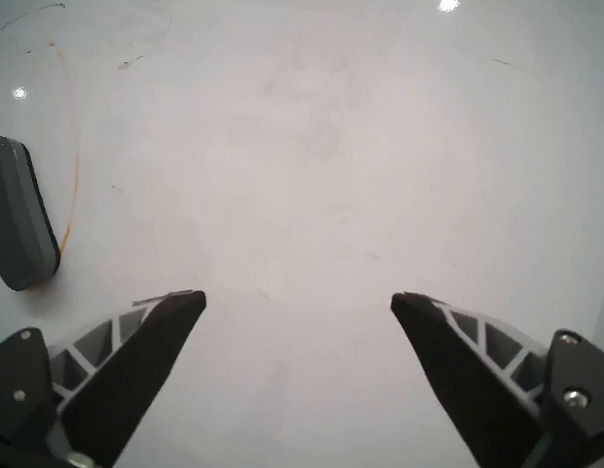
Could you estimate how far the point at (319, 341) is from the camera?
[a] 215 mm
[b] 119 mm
a
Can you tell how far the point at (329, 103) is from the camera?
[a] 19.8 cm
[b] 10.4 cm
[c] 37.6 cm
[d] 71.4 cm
a
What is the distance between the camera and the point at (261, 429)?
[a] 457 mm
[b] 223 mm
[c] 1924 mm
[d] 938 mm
b
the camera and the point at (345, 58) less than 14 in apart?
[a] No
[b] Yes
b
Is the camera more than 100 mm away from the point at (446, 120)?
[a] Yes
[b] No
a
